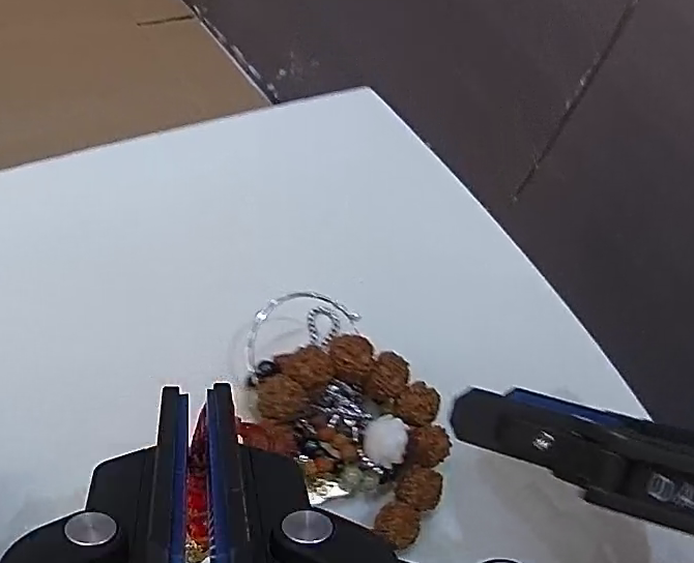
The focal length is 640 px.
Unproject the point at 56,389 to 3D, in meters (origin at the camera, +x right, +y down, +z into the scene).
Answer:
(-0.108, 0.043, 0.222)

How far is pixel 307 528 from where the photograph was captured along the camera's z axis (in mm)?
82

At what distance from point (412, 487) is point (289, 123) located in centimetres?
21.9

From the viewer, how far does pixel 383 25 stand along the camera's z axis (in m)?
0.853

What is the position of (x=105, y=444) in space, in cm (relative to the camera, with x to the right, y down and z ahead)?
(-8.7, 6.2, 21.7)

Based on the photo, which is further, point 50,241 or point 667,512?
point 50,241

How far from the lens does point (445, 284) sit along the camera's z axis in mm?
326

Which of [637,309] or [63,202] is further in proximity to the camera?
[637,309]

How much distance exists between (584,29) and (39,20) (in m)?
0.986

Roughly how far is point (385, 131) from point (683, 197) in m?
0.400

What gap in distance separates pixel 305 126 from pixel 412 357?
154 millimetres

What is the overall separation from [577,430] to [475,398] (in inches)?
1.60

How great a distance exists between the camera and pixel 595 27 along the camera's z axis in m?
0.620

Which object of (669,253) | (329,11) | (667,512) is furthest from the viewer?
(329,11)

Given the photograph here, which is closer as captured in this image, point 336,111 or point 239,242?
point 239,242

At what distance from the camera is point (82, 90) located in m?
0.973

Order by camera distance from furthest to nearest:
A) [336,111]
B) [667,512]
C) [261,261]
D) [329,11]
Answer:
[329,11], [336,111], [261,261], [667,512]

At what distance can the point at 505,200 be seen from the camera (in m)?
0.793

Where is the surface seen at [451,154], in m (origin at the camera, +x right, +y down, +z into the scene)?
(0.144, -0.166, 0.838)

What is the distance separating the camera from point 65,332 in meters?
0.237

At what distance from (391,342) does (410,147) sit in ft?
0.468

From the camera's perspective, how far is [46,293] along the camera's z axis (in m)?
0.244

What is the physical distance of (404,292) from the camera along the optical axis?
1.028 ft
